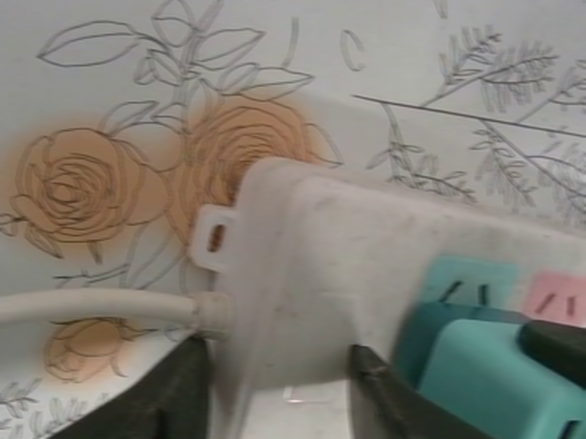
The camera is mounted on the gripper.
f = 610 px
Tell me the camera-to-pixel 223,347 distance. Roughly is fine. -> 14 cm
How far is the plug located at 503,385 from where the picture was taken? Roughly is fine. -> 12 cm
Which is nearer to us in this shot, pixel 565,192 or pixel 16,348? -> pixel 16,348
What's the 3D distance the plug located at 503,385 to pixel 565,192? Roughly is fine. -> 12 cm
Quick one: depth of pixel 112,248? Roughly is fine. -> 14 cm
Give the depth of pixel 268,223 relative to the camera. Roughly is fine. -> 13 cm
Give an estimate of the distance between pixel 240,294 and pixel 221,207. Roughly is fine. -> 2 cm
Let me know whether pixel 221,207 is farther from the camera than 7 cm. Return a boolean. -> true
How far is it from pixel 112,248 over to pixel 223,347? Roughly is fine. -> 4 cm
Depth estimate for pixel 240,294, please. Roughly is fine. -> 14 cm
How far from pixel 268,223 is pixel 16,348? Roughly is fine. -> 7 cm
